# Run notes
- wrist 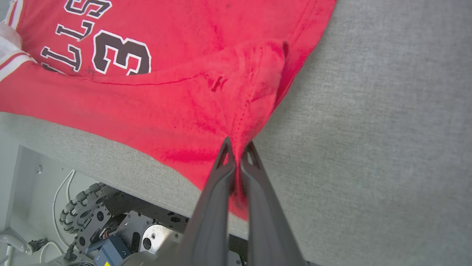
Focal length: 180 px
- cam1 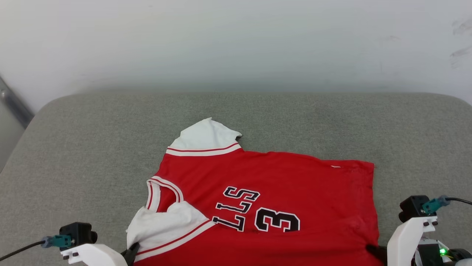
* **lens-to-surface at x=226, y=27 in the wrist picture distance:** 15.0 cm
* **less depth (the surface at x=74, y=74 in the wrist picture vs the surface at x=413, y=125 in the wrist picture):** The surface at x=413, y=125 in the wrist picture
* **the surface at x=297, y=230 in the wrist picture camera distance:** 14.2 cm
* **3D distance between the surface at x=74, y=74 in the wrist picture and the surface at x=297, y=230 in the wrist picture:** 27.7 cm
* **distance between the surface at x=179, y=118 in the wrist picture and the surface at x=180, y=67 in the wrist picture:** 4.5 cm
